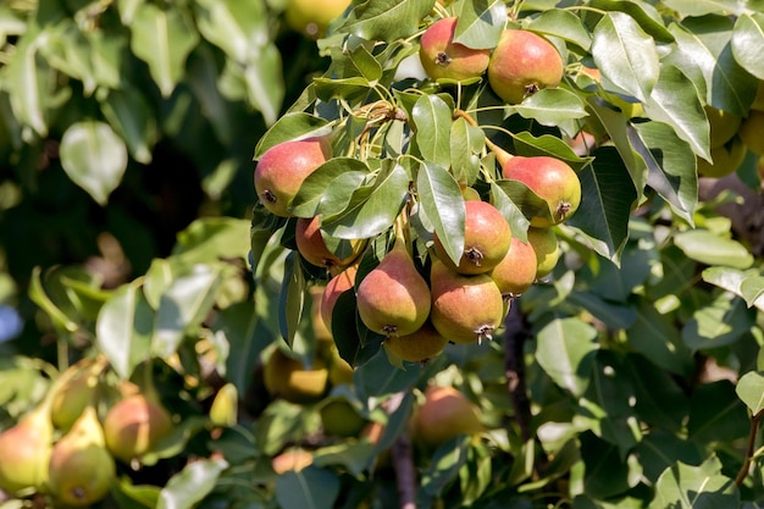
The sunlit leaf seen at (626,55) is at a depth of 1.27 m.
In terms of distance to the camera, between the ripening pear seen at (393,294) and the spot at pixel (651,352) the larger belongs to the spot at pixel (651,352).
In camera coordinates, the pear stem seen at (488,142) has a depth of 1.26 m.
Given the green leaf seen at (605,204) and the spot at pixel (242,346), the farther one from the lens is the spot at pixel (242,346).
